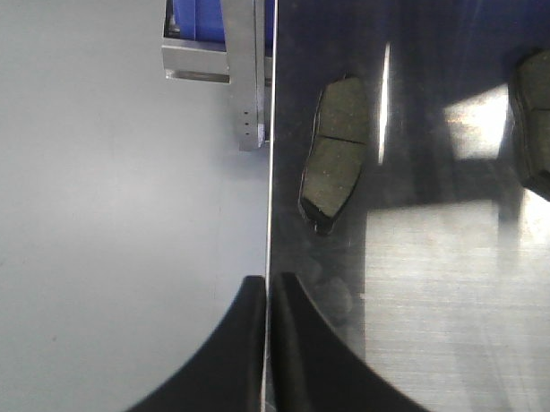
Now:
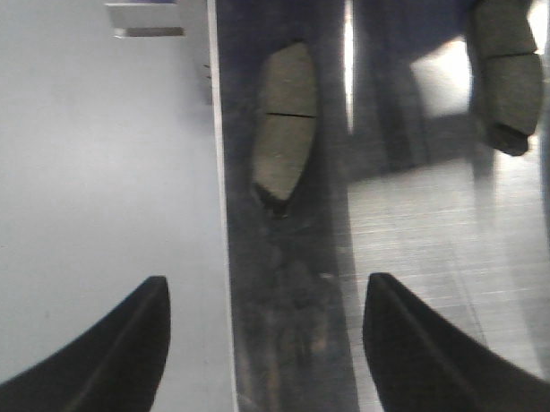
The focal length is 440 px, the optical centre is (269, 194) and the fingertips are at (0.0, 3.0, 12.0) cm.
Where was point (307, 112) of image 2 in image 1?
[358, 138]
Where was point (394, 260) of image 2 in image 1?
[418, 289]
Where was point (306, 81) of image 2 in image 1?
[359, 112]
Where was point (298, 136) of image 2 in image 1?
[349, 160]
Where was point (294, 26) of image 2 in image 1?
[348, 63]
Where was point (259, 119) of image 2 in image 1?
[311, 141]
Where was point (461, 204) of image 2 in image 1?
[484, 243]
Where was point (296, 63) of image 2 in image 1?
[351, 94]
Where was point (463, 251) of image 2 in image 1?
[478, 289]
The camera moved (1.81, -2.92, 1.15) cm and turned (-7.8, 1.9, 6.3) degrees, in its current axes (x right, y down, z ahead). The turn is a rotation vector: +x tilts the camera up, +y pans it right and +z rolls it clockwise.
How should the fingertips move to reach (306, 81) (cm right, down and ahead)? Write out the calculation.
Match in image 1: (359, 112)
Lens distortion: small
Without the rotation = (359, 112) rotated by (7.8, -1.9, -6.3) degrees = (334, 40)
Shift in y = 40 - 81 = -41 px
Pixels from centre = 40 - 194 = -154 px
Depth = (focal length × move down - pixels from centre × move ahead) / shift = (440 × (-2.92) - (-154) × 1.15) / (-41) = (-1284.8 - (-177.1)) / (-41) = -1107.7 / (-41) = 27.0 cm
Right of the camera = (x - centre x) × depth / focal length = (306 - 269) × 27.0 / 440 = 2.3 cm
Down from the camera = (y - centre y) × depth / focal length = (81 - 194) × 27.0 / 440 = -6.9 cm
From the fingertips = (right, down, depth) - fingertips = (2.3, -6.9, 27.0) - (0.0, 3.0, 12.0) = (2.3, -9.9, 15.0) cm
Would the fingertips close on that exact spot? no
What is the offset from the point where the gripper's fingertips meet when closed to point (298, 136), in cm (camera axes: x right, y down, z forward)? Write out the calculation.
Match in image 1: (349, 160)
Lens distortion: small
Without the rotation = (349, 160) rotated by (7.8, -1.9, -6.3) degrees = (328, 91)
Shift in y = 91 - 136 = -45 px
Pixels from centre = 91 - 194 = -103 px
Depth = (focal length × move down - pixels from centre × move ahead) / shift = (440 × (-2.92) - (-103) × 1.15) / (-45) = (-1284.8 - (-118.45)) / (-45) = -1166.35 / (-45) = 25.9 cm
Right of the camera = (x - centre x) × depth / focal length = (298 - 269) × 25.9 / 440 = 1.7 cm
Down from the camera = (y - centre y) × depth / focal length = (136 - 194) × 25.9 / 440 = -3.4 cm
From the fingertips = (right, down, depth) - fingertips = (1.7, -3.4, 25.9) - (0.0, 3.0, 12.0) = (1.7, -6.4, 13.9) cm
Would the fingertips close on that exact spot? no
